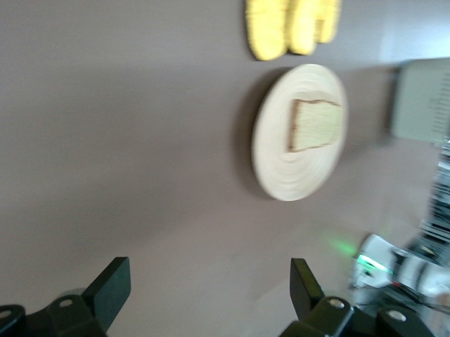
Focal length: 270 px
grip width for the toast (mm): 108
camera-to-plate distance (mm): 647
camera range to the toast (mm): 619
